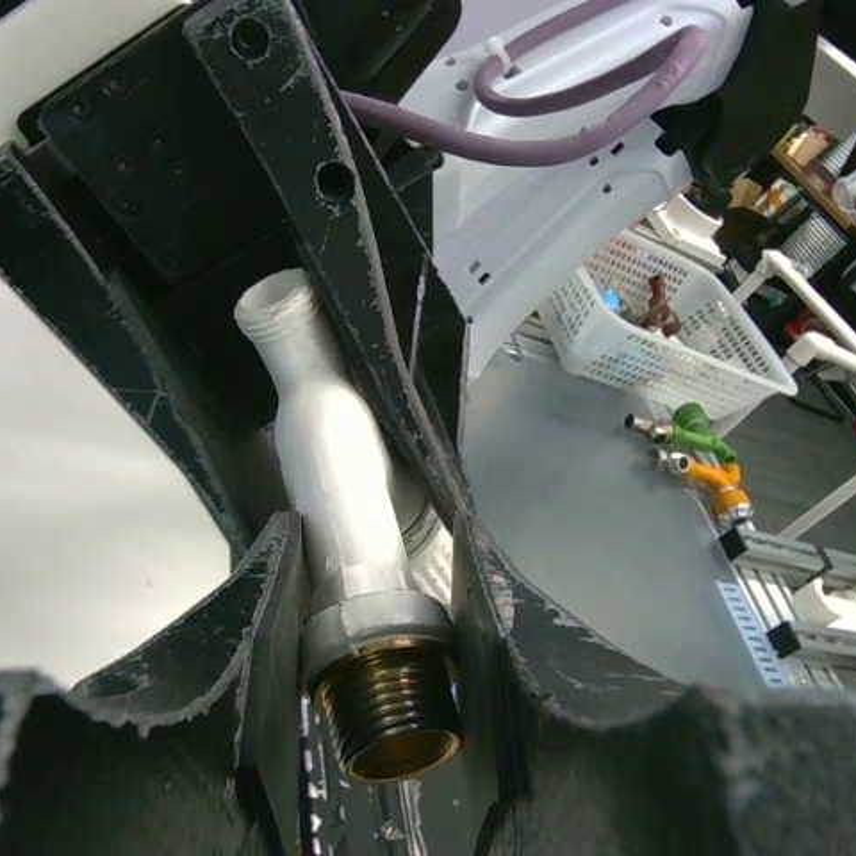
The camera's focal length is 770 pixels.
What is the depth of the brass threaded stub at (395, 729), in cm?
11.3
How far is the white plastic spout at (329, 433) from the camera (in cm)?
15.6
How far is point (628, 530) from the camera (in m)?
0.75
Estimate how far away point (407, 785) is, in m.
0.46
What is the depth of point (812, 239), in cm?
335.7
